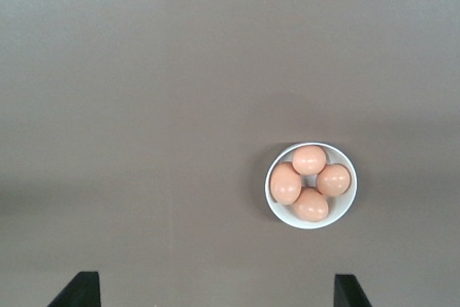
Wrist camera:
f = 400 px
Give me the side offset to the bowl seen at 282,211, measured from the fingertips. In millimeters, please. No need to be exact.
right: 61
Report the distance the bowl seen at 282,211 lies ahead of the fingertips along the gripper's heading. In millimeters, please. No need to be exact.
360
